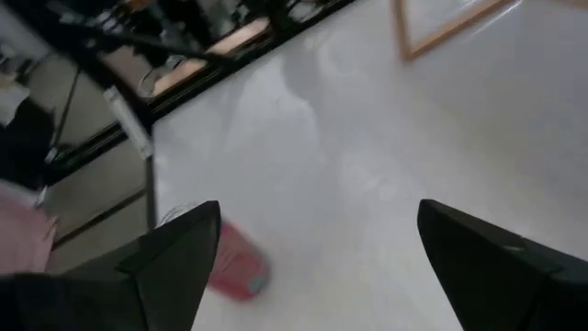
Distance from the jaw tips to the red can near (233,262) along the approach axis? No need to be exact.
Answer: 14 centimetres.
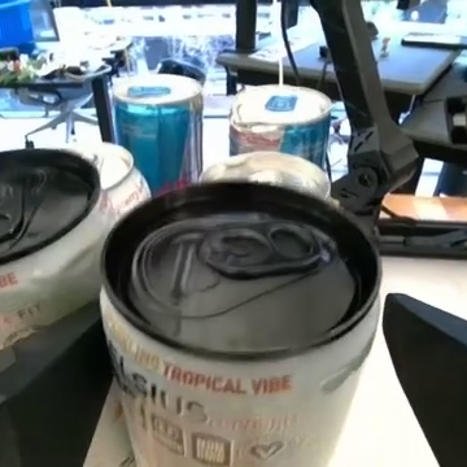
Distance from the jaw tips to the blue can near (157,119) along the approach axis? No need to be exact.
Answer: 14 centimetres.
